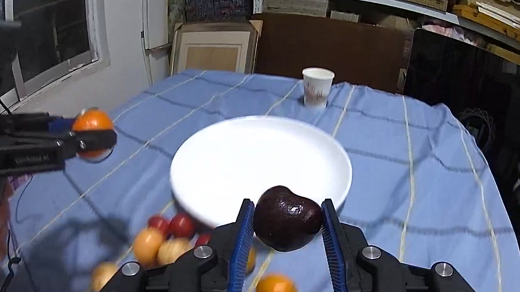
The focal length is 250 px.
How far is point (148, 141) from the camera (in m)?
0.428
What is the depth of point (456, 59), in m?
1.002
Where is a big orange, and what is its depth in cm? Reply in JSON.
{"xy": [90, 119], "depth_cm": 16.7}
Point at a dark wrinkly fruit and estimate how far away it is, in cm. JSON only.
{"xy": [287, 220], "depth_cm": 10.6}
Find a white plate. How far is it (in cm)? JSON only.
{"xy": [234, 159], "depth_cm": 39.2}
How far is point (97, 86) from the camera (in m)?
1.101
